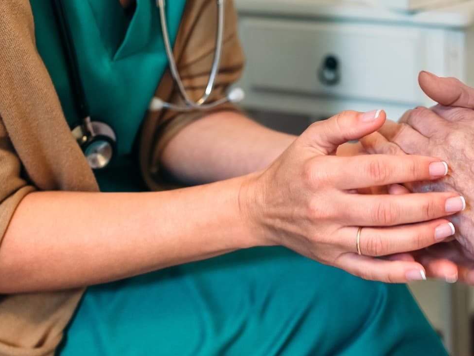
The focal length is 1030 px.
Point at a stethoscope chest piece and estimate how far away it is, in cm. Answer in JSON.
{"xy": [96, 143], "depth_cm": 102.2}
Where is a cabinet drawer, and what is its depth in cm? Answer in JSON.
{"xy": [334, 59], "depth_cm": 144.4}
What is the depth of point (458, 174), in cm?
97.2
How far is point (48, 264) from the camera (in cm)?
92.4
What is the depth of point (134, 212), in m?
0.95
